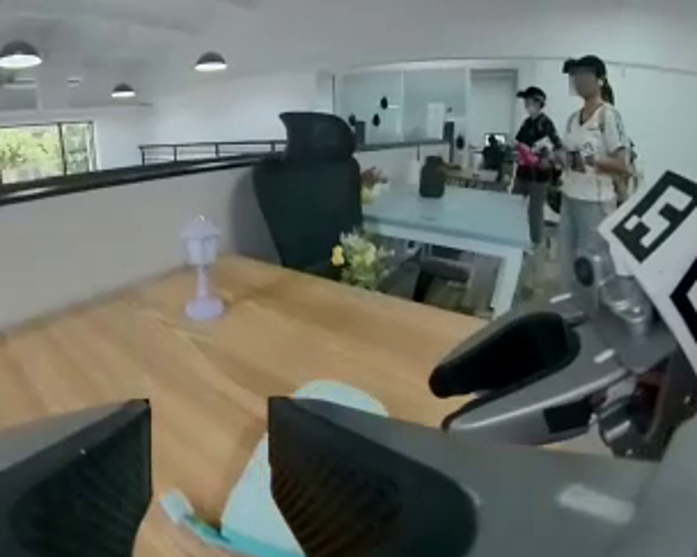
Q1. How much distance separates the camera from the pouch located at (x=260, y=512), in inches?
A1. 11.1

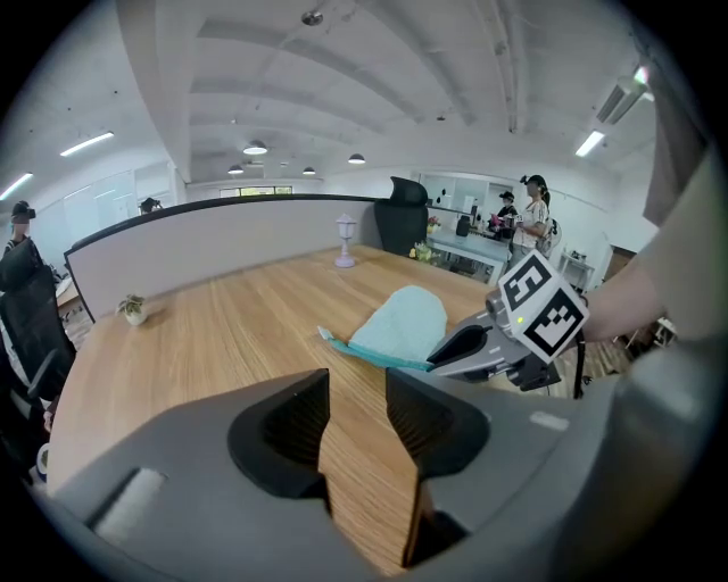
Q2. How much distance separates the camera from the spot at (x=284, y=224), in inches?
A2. 25.9

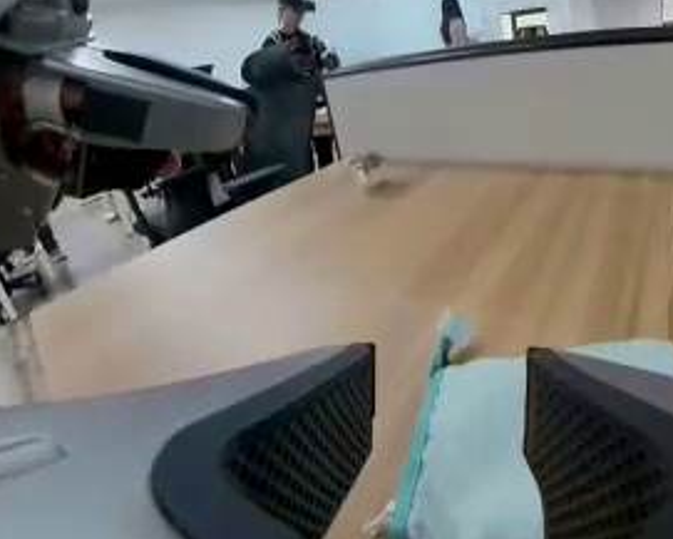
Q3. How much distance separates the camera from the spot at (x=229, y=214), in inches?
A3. 33.4

